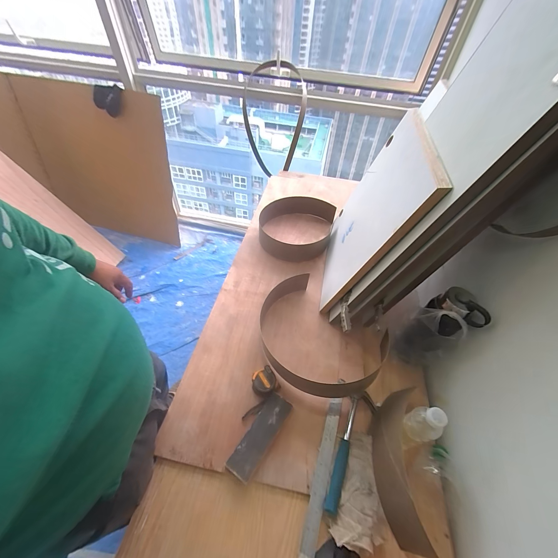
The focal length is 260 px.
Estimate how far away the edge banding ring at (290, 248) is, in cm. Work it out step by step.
Endpoints: (258, 220), (333, 220)
Actual span ≈ 30.0 cm
Span in the image = 333 - 258 = 75 px
Distance = focal length · actual span / span in the image = 260 · 30.0 / 75 = 104.0 cm
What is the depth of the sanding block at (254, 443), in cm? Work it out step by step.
Endpoints: (283, 398), (234, 475)
Actual span ≈ 20.3 cm
Span in the image = √((283 - 234)² + (475 - 398)²) = 91 px
Distance = focal length · actual span / span in the image = 260 · 20.3 / 91 = 58.0 cm
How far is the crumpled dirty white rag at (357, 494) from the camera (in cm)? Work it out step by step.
Endpoints: (369, 435), (340, 546)
Actual span ≈ 22.8 cm
Span in the image = √((369 - 340)² + (546 - 435)²) = 115 px
Distance = focal length · actual span / span in the image = 260 · 22.8 / 115 = 51.5 cm
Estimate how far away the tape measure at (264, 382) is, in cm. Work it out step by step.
Endpoints: (252, 389), (275, 375)
Actual span ≈ 6.6 cm
Span in the image = √((275 - 252)² + (389 - 375)²) = 27 px
Distance = focal length · actual span / span in the image = 260 · 6.6 / 27 = 63.6 cm
